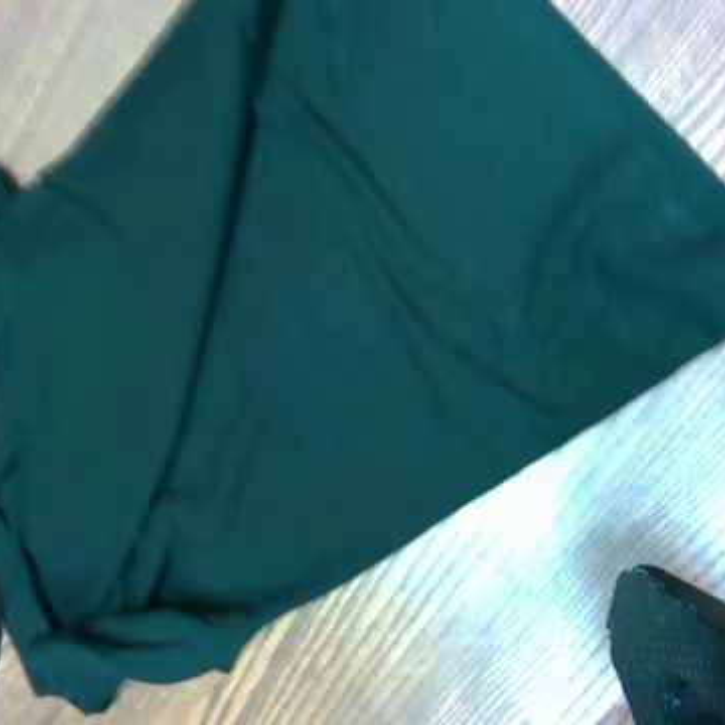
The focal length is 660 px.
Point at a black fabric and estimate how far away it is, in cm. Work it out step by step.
Position in the image: (379, 244)
Opposite edges: (143, 70), (438, 518)
Apparent size = √((438 - 143)² + (518 - 70)²) = 536 px
True size ≈ 35.9 cm
Distance = focal length × true size / apparent size = 660 × 35.9 / 536 = 44.2 cm
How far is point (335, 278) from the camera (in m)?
0.414
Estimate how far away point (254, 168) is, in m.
0.430
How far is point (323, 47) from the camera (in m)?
0.405
